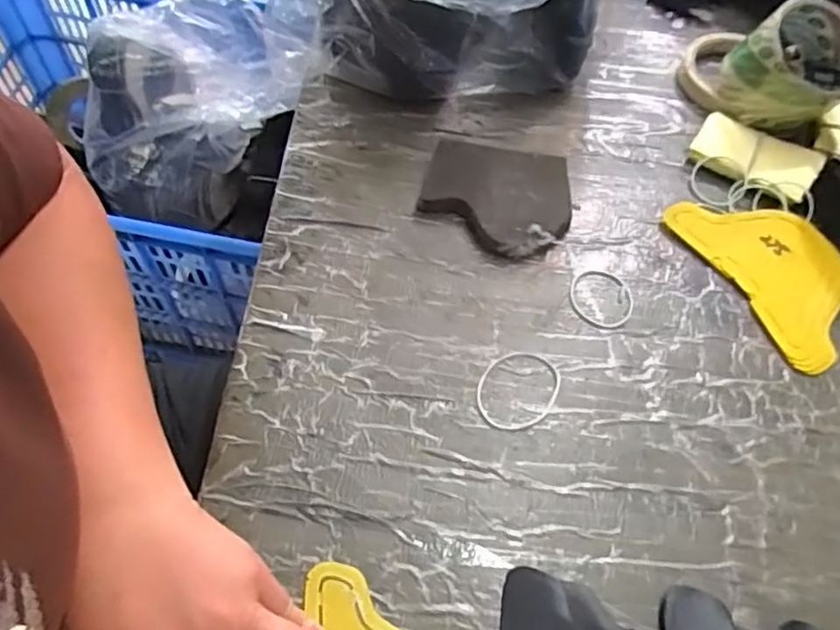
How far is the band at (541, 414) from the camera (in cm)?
42.2
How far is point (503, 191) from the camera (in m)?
0.485
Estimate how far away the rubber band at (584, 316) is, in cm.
47.2
